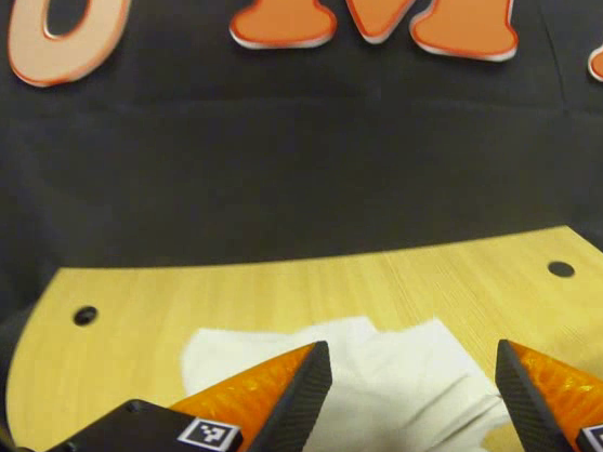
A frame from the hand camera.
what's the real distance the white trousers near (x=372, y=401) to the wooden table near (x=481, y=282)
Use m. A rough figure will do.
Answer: Roughly 0.29 meters.
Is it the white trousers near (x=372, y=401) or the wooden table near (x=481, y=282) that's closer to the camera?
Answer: The white trousers.
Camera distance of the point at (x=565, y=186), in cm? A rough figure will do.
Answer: Roughly 46 centimeters.
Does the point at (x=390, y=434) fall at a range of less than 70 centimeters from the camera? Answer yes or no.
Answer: Yes.
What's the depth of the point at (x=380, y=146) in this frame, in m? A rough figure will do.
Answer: Roughly 0.39 meters.
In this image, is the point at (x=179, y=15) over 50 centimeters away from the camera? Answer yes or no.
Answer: No.
